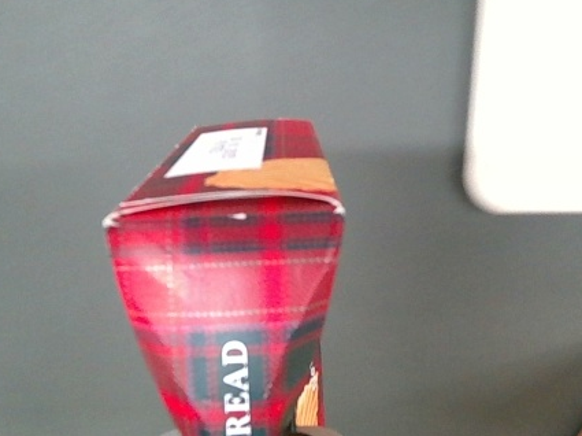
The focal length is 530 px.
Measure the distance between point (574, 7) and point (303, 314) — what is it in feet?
1.301

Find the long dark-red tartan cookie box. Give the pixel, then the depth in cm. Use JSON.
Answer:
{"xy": [226, 306], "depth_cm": 9.1}

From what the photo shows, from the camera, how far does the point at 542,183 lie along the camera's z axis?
0.425 meters

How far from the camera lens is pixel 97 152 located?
42.5 centimetres

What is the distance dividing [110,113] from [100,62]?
0.038 m

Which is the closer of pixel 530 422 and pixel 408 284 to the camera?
pixel 408 284

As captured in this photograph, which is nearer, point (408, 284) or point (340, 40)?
point (340, 40)

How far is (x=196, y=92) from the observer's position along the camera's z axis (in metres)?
0.410

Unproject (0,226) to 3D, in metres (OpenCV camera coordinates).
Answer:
(-0.244, 0.008, 0.445)

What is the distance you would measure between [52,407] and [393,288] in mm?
339

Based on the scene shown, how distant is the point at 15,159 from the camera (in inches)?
16.81

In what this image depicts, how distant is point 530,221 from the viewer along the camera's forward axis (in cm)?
43.8

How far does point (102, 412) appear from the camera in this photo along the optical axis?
19.64 inches

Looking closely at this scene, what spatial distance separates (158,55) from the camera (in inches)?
15.86

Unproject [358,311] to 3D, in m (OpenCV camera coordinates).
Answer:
(0.059, 0.082, 0.464)

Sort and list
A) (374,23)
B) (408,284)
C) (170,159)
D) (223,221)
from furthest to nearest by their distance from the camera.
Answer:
(408,284)
(374,23)
(170,159)
(223,221)

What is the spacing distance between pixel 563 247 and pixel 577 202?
41 millimetres

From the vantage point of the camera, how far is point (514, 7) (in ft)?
1.275
